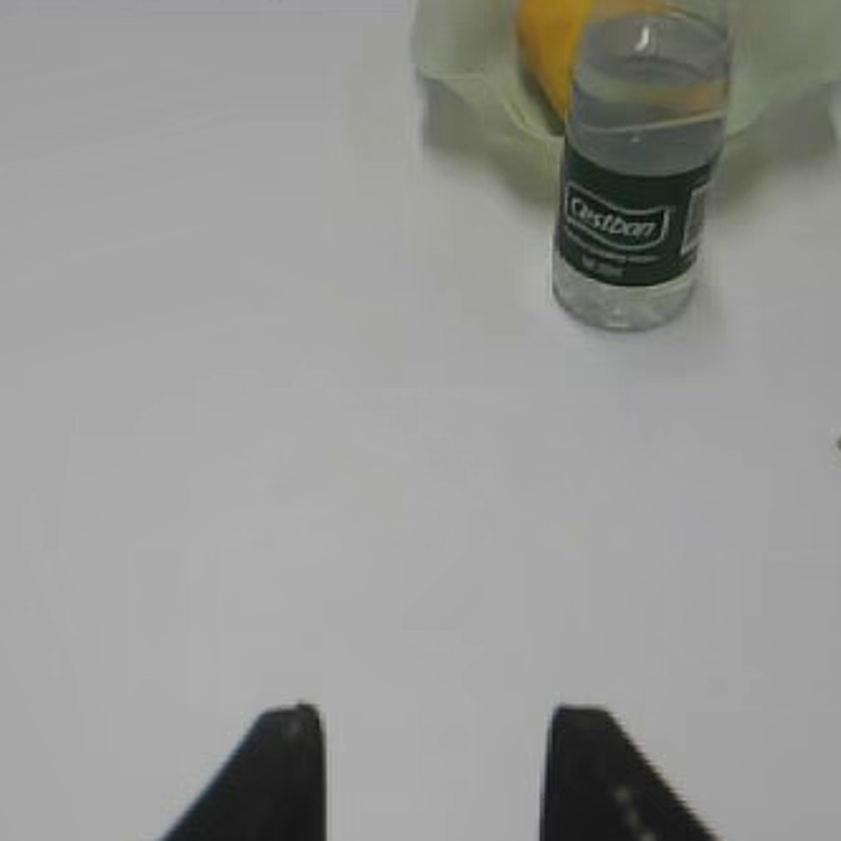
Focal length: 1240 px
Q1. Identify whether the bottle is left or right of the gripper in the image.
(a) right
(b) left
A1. a

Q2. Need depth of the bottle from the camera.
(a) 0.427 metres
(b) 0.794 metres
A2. a

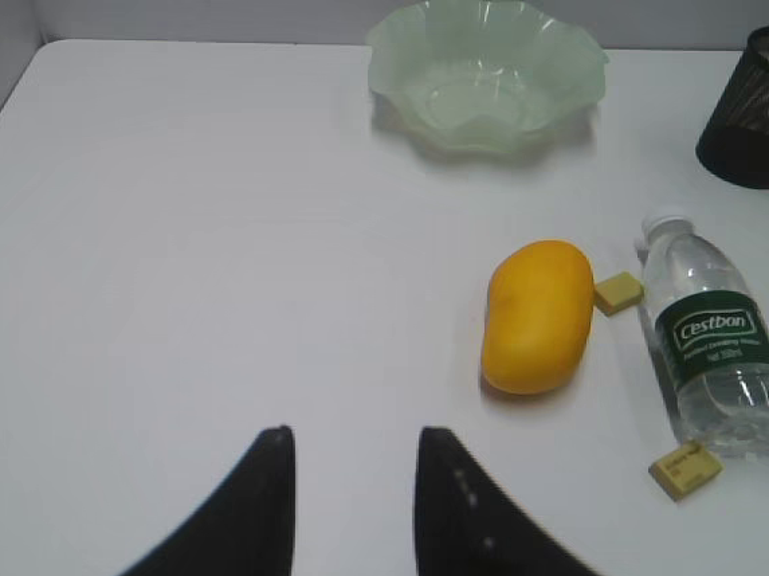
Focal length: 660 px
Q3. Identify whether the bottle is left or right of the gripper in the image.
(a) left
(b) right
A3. b

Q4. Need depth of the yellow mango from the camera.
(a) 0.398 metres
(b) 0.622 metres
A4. a

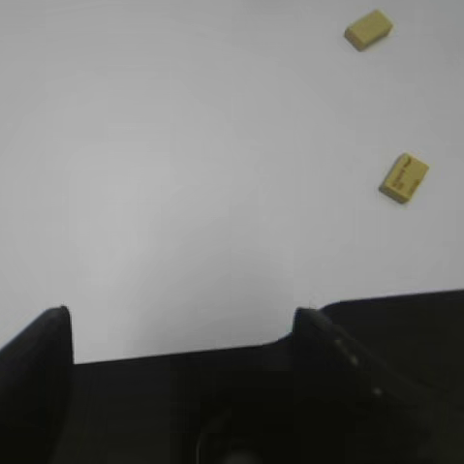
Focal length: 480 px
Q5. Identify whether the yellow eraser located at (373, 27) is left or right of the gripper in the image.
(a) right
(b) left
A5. a

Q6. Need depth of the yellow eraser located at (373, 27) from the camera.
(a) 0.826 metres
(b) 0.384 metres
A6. b

